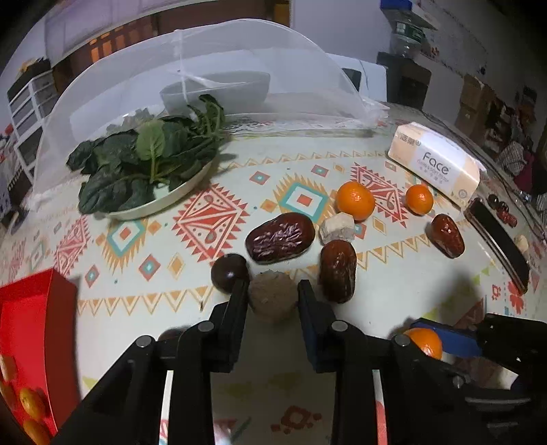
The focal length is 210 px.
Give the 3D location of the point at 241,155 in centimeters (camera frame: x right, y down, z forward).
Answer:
(-4.0, -9.5, 25.4)

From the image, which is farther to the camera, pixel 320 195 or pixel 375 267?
pixel 320 195

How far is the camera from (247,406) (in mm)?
93

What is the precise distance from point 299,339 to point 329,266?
52 mm

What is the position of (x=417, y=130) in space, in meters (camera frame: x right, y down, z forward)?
(0.202, -0.140, 0.216)

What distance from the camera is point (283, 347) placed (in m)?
0.12

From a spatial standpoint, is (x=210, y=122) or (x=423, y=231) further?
(x=210, y=122)

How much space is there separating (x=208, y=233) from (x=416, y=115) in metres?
0.69

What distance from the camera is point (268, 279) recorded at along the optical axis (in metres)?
0.11

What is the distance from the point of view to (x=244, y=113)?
26.2cm

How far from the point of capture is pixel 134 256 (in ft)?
0.52

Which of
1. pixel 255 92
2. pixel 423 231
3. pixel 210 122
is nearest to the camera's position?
pixel 423 231

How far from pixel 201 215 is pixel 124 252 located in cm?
8.5

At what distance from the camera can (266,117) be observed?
0.28 metres

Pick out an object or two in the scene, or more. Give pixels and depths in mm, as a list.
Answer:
- patterned tablecloth [376, 301]: 137 mm
- beige rough ball [272, 297]: 107 mm

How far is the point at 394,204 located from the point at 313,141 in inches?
5.90

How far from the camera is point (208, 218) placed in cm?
18.7

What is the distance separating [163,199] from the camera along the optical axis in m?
0.18
